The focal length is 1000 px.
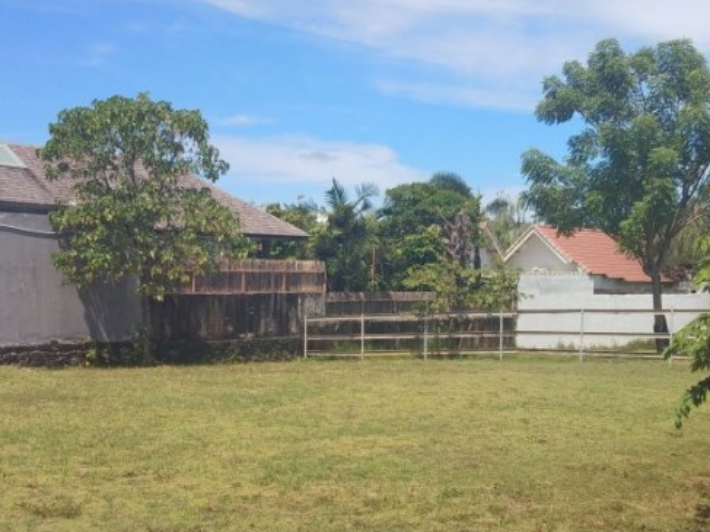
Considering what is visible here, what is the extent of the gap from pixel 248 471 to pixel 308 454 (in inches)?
40.4

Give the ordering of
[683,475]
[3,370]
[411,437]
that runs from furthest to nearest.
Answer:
[3,370] > [411,437] > [683,475]

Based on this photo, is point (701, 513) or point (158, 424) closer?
point (701, 513)

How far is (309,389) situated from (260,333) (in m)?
7.30

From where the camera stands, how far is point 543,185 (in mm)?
27318

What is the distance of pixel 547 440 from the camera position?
1072 centimetres

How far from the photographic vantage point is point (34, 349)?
19382mm

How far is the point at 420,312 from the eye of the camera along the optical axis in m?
23.9

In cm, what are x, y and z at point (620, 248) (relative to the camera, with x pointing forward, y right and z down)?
(2837, 754, -47)

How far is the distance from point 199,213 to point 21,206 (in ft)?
11.8

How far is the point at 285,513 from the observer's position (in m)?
7.29

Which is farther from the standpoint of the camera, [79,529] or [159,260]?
[159,260]

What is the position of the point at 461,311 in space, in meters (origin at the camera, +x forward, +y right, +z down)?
(24.02, 2.57, 1.11)

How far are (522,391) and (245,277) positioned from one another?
8692 millimetres

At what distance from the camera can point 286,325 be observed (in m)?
23.3

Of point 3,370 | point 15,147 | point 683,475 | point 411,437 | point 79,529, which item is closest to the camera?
point 79,529

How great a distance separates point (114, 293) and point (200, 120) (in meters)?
4.15

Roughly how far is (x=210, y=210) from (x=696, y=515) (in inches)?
552

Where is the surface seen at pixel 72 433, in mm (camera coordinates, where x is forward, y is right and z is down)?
(10864, -3112, 1848)

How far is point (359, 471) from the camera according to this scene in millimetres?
8904

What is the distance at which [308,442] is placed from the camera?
10507 mm

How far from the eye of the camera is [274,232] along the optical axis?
25184 millimetres
